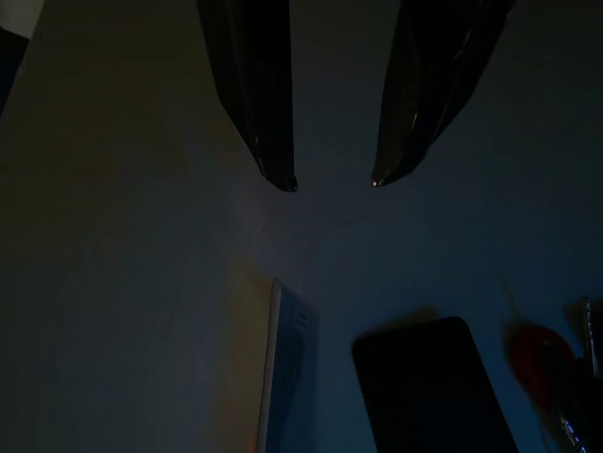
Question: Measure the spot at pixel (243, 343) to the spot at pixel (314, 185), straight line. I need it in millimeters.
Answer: 33 mm

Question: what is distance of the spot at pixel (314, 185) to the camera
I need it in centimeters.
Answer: 7.8 cm

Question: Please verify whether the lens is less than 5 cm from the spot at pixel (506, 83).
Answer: no

